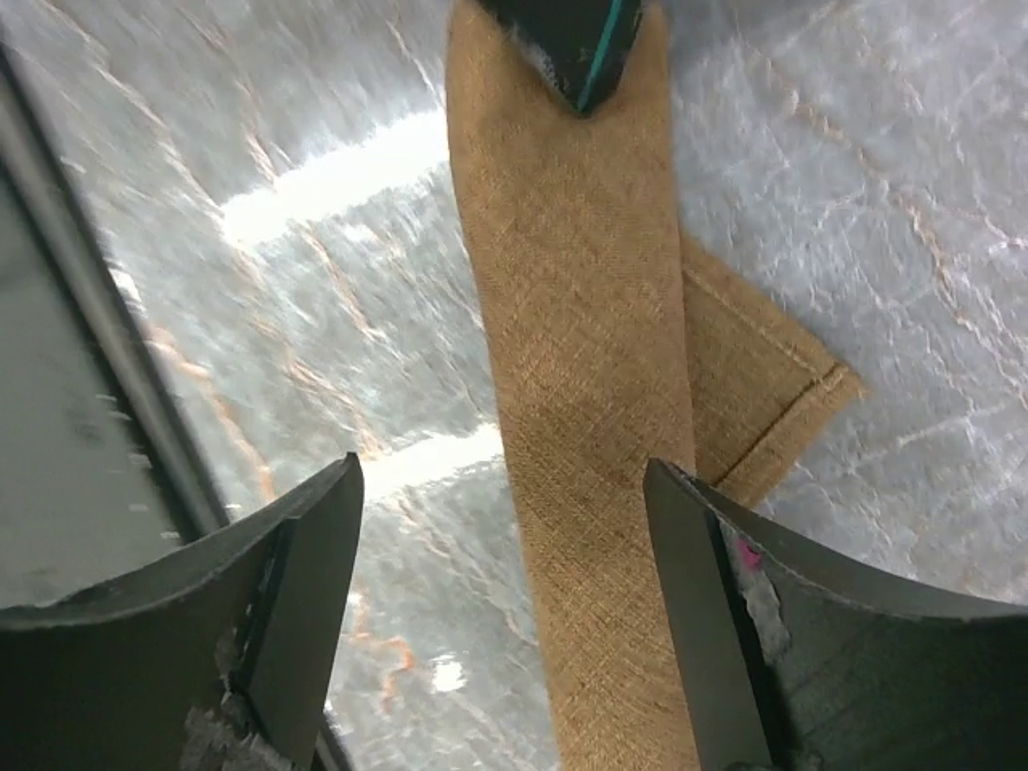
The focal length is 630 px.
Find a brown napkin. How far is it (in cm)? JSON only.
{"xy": [580, 252], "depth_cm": 17.2}
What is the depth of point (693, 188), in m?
0.188
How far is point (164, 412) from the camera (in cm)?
22.2
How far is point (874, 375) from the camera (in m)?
0.195
